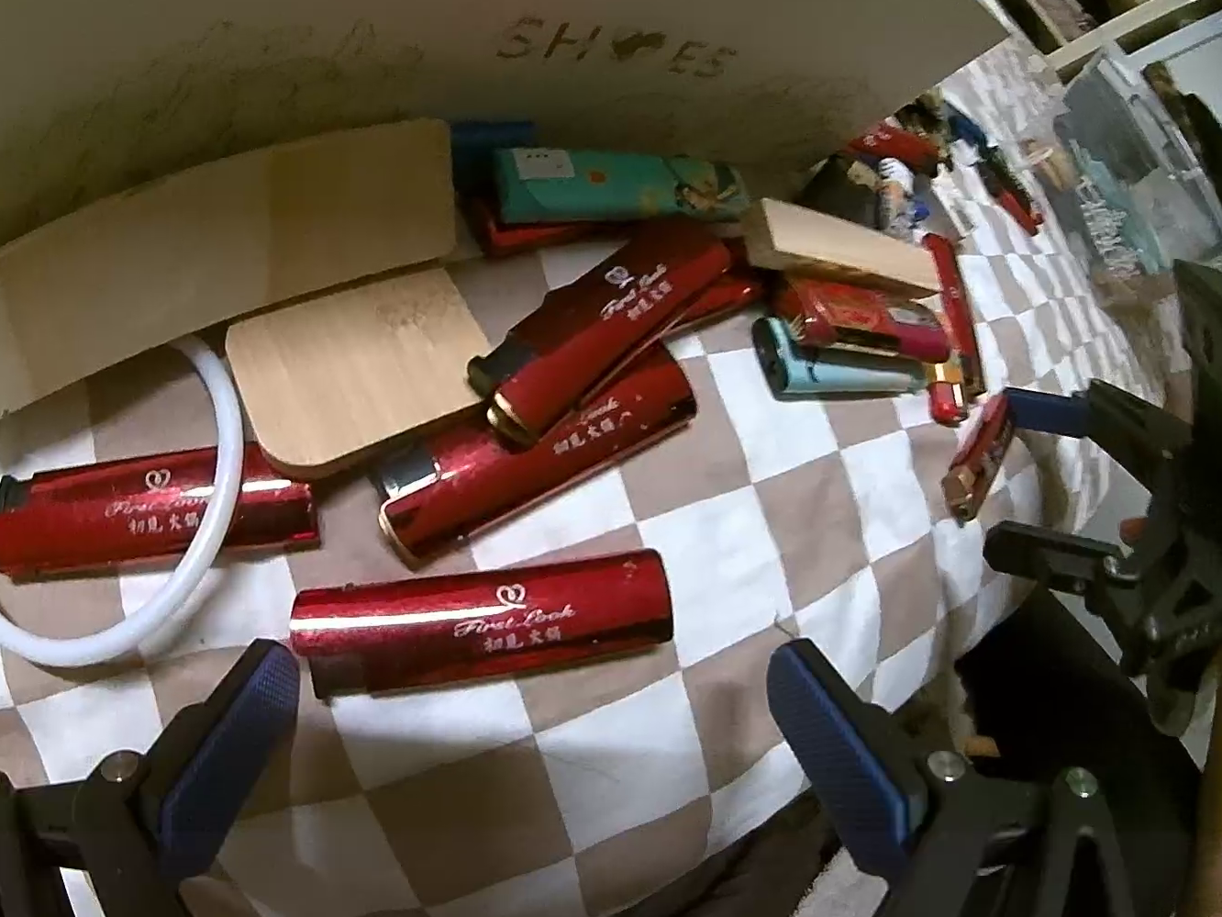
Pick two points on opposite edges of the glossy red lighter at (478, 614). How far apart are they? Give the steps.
Actual size ≈ 2.1 cm
Edges: (474, 573), (486, 675)
Apparent size = √((486 − 474)² + (675 − 573)²) = 103 px
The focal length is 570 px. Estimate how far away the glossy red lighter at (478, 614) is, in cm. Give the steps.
Depth = focal length × actual size / apparent size = 570 × 2.1 / 103 = 11.6 cm
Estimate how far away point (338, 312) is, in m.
0.113
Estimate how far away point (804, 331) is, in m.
0.142
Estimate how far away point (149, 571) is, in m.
0.099
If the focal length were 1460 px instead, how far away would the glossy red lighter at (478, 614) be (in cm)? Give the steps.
Depth = focal length × actual size / apparent size = 1460 × 2.1 / 103 = 29.8 cm
